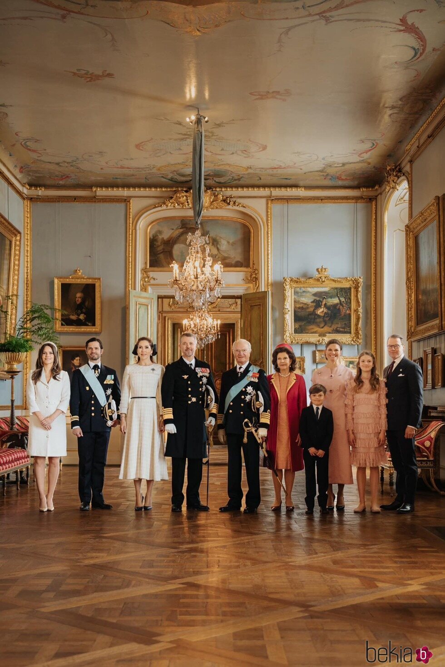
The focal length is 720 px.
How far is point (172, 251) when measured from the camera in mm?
13703

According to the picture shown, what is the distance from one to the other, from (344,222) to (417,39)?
577 cm

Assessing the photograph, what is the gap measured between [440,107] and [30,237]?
301 inches

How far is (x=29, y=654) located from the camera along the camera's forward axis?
2871 millimetres

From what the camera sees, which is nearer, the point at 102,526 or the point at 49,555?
the point at 49,555

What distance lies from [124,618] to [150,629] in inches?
8.6

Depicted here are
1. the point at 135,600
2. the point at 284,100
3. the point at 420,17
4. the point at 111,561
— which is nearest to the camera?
the point at 135,600

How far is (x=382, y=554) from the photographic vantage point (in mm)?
4738

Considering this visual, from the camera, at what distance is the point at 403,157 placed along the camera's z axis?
11.5 m

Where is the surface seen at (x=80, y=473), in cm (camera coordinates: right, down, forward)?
(-136, 134, 689)

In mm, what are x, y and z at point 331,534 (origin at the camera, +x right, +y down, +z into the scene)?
(825, 1526, 5453)

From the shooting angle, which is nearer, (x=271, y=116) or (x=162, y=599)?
(x=162, y=599)

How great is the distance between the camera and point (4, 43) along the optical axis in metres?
7.93

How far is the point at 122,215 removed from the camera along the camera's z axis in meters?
13.6

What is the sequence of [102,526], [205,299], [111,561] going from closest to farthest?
[111,561] → [102,526] → [205,299]

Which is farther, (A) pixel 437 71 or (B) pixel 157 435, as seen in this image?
(A) pixel 437 71

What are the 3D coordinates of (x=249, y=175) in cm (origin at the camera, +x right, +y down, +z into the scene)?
(48, -285, 1298)

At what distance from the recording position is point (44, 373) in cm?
686

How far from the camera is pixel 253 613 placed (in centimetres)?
339

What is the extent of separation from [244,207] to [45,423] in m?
7.90

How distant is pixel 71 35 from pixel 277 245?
653cm

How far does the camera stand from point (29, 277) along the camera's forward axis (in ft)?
43.8

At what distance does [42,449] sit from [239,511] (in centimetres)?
193
